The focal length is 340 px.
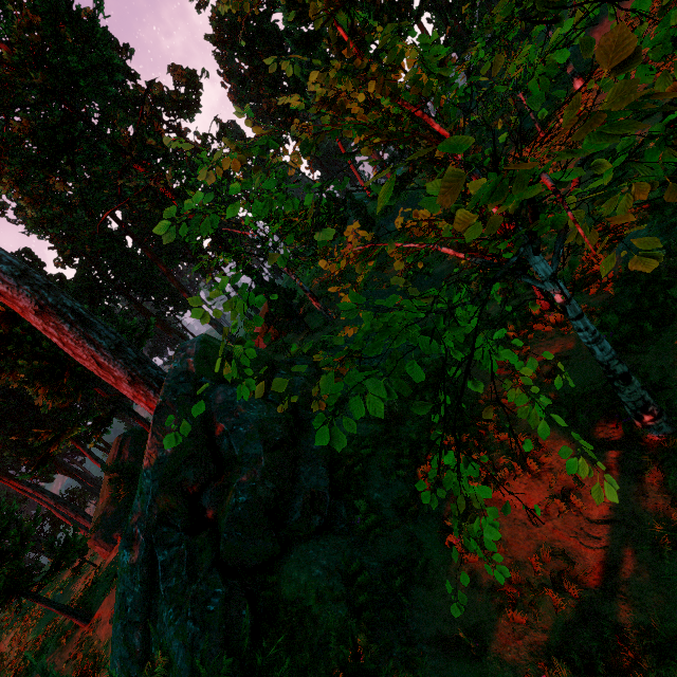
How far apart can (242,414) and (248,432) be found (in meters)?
0.65

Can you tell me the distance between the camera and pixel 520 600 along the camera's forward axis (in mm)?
4980

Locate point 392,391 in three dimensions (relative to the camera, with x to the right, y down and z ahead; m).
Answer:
(0.36, 0.35, 2.22)

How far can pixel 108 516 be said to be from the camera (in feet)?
56.5

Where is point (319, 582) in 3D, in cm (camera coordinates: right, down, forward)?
(-34, 444, 616)

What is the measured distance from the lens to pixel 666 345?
5.89 metres

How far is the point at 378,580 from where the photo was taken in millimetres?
6137

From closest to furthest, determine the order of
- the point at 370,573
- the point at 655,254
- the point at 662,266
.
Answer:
the point at 655,254, the point at 370,573, the point at 662,266

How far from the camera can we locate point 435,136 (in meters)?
8.13

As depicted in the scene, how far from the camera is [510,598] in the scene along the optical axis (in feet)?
16.6

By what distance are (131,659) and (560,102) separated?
103 feet

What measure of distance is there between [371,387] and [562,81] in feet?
97.7

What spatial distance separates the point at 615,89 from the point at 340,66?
228 cm

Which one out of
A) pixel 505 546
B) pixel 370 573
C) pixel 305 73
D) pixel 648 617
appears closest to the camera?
pixel 648 617

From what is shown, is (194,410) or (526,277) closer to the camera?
(194,410)

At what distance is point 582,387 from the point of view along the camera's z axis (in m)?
6.43

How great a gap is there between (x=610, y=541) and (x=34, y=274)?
52.8ft

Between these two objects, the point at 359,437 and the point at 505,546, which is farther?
the point at 359,437

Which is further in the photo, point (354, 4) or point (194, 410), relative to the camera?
point (354, 4)

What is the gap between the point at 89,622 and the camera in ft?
45.8

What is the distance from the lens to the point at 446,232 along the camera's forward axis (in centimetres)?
424

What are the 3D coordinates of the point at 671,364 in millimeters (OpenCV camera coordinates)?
(5482, 427, 5578)

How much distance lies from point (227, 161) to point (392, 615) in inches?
272
